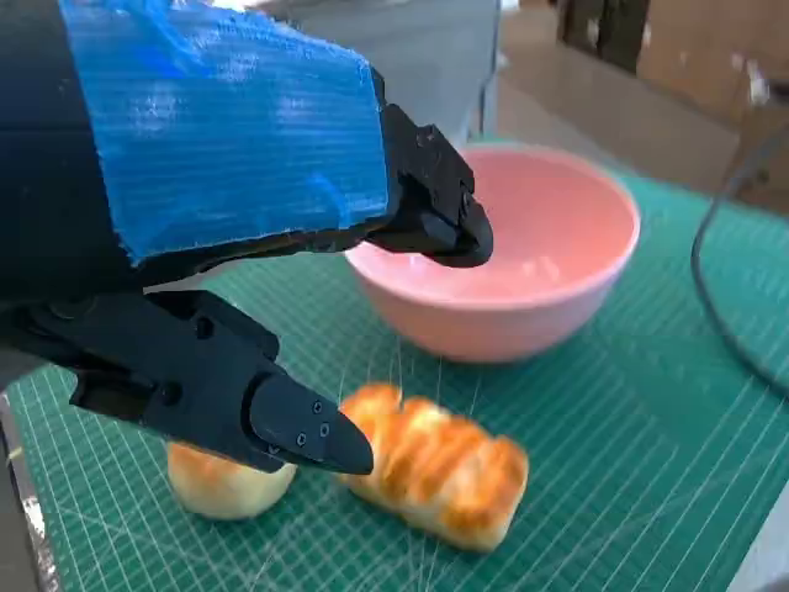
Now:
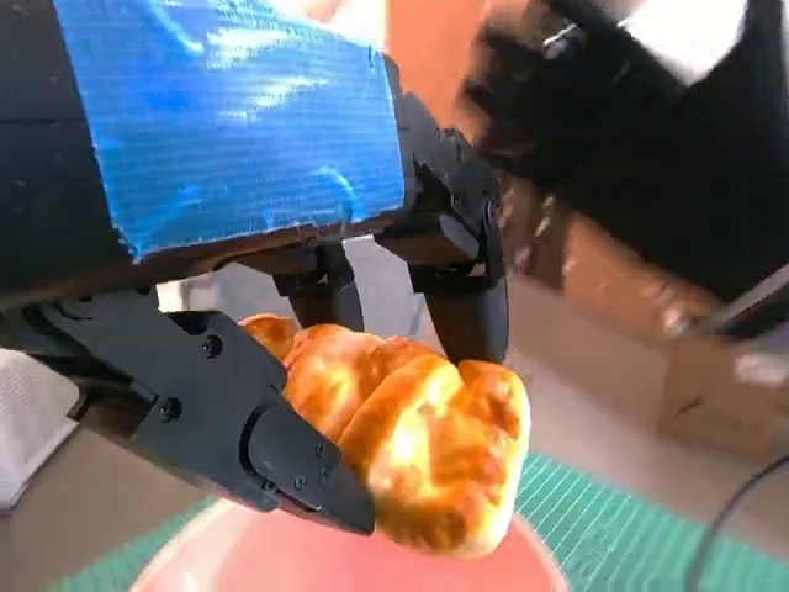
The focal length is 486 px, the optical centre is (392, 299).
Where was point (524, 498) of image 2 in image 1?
hidden
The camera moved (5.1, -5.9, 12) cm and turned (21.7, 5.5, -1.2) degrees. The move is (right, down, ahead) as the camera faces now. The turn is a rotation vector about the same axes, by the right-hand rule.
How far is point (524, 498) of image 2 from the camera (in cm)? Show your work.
Match in image 1: hidden, so can't triangulate
Estimated depth ≈ 39.9 cm
